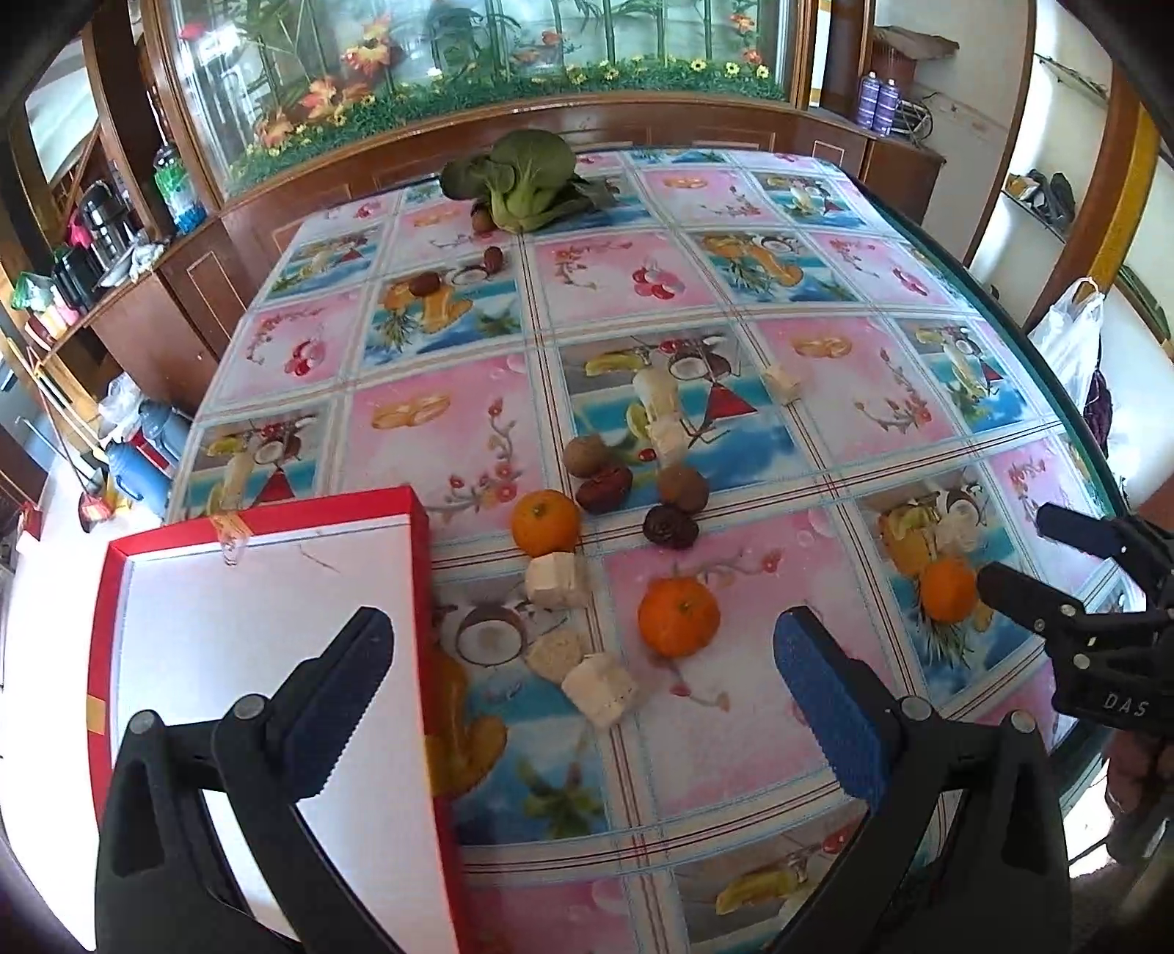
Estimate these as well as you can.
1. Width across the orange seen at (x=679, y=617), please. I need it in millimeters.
Just about 34 mm.
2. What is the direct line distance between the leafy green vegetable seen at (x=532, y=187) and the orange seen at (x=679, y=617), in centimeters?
Best guess: 37.4 cm.
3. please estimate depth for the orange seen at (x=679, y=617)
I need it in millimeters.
Approximately 170 mm.
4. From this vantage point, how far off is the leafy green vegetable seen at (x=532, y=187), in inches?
The leafy green vegetable seen at (x=532, y=187) sits about 13.5 in away.
